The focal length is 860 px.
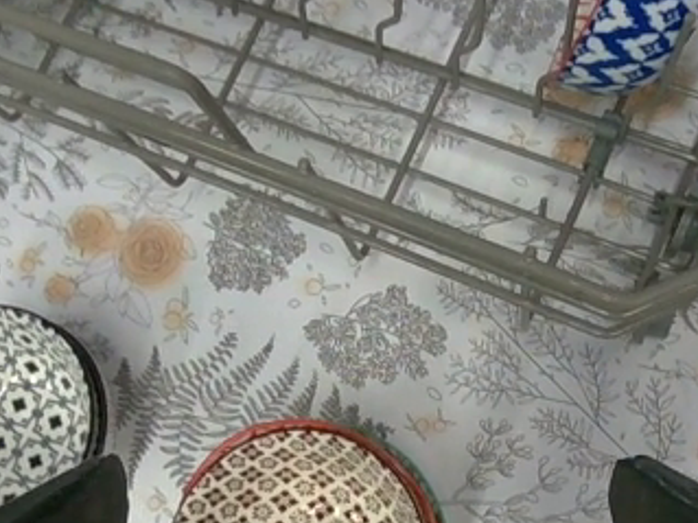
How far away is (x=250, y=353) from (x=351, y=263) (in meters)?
0.073

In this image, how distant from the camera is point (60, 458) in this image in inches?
15.34

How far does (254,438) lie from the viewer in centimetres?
35.0

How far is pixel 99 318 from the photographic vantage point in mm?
485

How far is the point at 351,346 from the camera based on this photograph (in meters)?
0.454

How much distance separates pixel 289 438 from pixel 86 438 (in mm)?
108

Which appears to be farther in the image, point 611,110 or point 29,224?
point 29,224

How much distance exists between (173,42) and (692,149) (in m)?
0.300

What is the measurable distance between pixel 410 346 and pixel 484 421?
2.16 inches

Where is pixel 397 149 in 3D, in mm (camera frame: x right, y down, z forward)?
(27, -60, 480)

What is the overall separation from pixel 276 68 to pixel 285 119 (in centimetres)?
2.9

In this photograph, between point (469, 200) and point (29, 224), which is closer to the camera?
point (469, 200)

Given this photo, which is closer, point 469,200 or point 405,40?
point 469,200

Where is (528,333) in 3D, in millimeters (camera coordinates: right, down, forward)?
(93, 38, 440)

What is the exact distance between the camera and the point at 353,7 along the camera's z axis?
0.513m

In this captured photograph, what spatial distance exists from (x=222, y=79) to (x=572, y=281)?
0.962 ft

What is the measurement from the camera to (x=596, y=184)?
1.482 ft

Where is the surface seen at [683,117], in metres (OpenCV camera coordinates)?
(0.176, -0.075, 0.455)

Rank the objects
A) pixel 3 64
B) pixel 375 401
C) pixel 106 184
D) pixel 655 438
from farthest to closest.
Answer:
pixel 106 184
pixel 375 401
pixel 655 438
pixel 3 64

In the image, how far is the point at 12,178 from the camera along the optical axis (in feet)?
1.712

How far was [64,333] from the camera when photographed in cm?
41.0

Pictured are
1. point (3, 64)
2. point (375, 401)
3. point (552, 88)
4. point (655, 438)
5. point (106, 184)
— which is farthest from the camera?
point (106, 184)

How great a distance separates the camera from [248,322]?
46.8 centimetres
